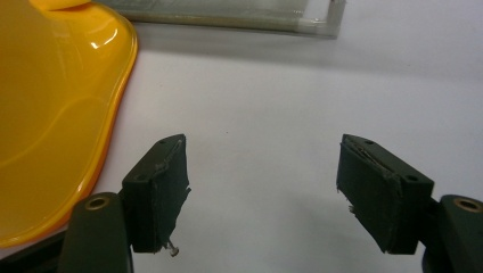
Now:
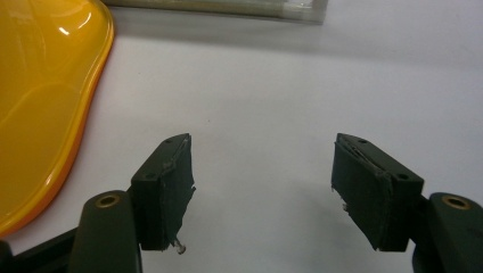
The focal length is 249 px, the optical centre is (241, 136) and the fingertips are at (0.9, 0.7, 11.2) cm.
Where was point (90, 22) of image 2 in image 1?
[116, 37]
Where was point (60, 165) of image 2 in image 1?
[90, 174]
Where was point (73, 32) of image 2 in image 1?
[102, 46]
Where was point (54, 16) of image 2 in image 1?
[86, 33]
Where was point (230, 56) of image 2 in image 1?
[246, 69]
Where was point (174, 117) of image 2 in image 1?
[192, 127]
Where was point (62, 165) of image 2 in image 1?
[91, 174]
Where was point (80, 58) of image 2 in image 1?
[107, 72]
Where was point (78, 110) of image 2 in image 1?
[105, 122]
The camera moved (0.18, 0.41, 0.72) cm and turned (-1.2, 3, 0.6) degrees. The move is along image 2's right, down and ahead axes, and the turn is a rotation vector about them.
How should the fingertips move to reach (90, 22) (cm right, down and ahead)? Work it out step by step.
Same point in image 1: (116, 37)
Lens distortion: small
Without the rotation = (116, 37) rotated by (1.2, -3, -0.6) degrees = (97, 29)
Disparity in x = 97 − 90 = 7 px, too small to triangulate
Estimated depth ≈ 19.7 cm
Right of the camera ≈ -12.1 cm
Down from the camera ≈ -9.2 cm
Offset = (right, down, depth) − fingertips = (-12.1, -9.2, 19.7) − (0.9, 0.7, 11.2) = (-13.0, -9.9, 8.5) cm
Would the fingertips close on that exact spot? no
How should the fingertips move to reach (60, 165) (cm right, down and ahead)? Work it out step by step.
Same point in image 1: (90, 174)
Lens distortion: small
Without the rotation = (90, 174) rotated by (1.2, -3, -0.6) degrees = (72, 172)
Disparity in x = 72 − 60 = 12 px
Pixels from centre = 72 − 241 = -169 px
Depth = (focal length × move right − pixels from centre × move ahead) / disparity = (249 × 0.18 − (-169) × 0.72) / 12 = (44.82 − (-121.68)) / 12 = 166.5 / 12 = 13.9 cm
Right of the camera = (x − centre x) × depth / focal length = (60 − 241) × 13.9 / 249 = -10.1 cm
Down from the camera = (y − centre y) × depth / focal length = (165 − 136) × 13.9 / 249 = 1.6 cm
Offset = (right, down, depth) − fingertips = (-10.1, 1.6, 13.9) − (0.9, 0.7, 11.2) = (-11.0, 0.9, 2.7) cm
Would the fingertips close on that exact spot? no
